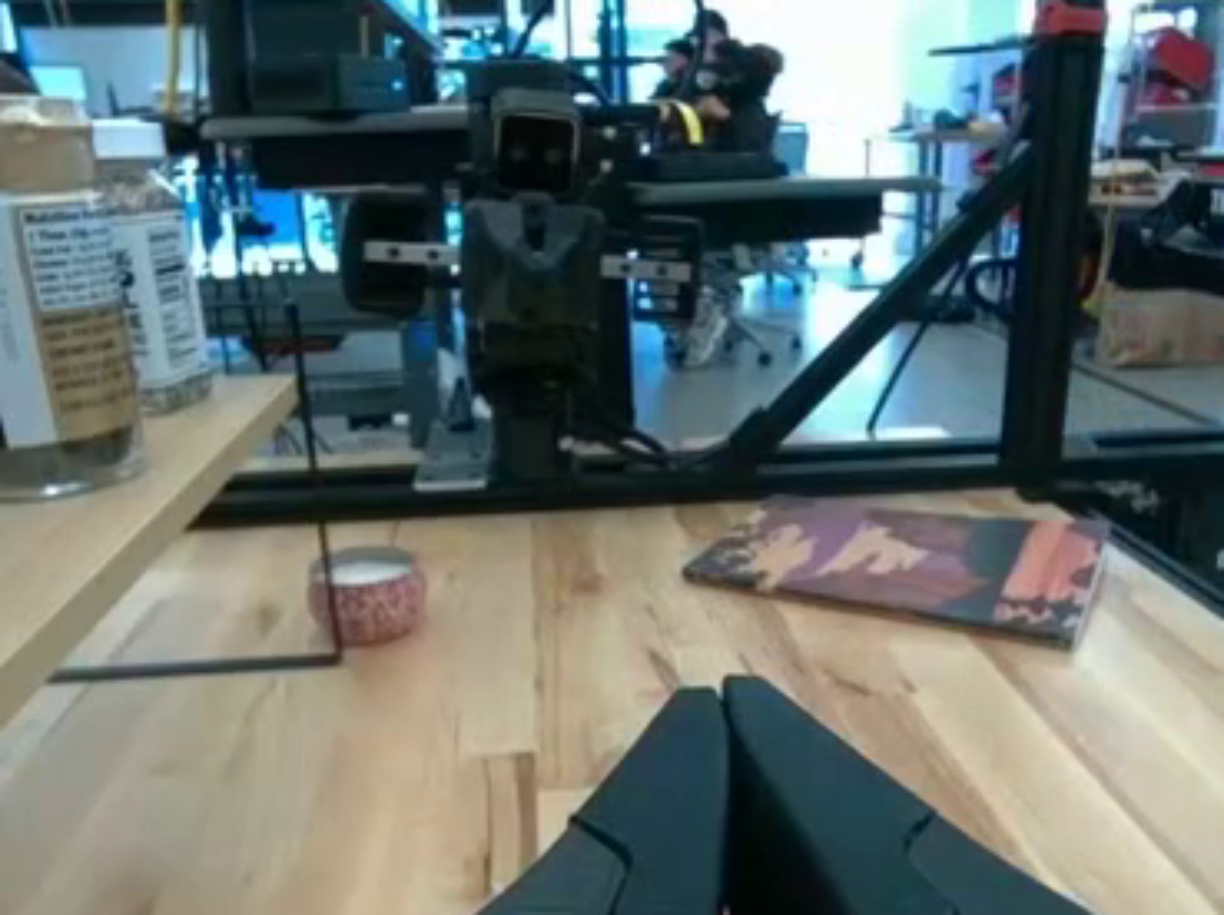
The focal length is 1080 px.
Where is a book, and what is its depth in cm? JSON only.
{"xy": [980, 571], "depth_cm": 64.5}
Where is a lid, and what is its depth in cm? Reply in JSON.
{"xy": [127, 147], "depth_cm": 42.4}
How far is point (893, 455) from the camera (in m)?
0.890
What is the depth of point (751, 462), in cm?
84.8
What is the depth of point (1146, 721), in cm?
45.9
